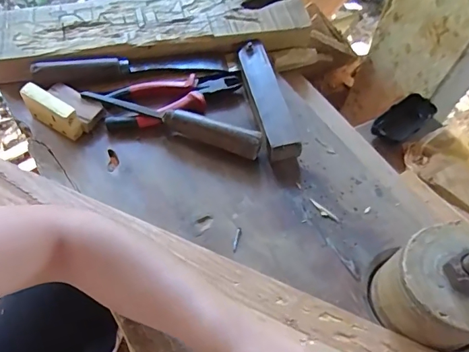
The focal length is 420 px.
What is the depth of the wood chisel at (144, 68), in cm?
57.2
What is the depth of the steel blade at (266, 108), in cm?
55.0
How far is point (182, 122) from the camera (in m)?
0.516
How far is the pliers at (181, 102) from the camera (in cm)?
56.3
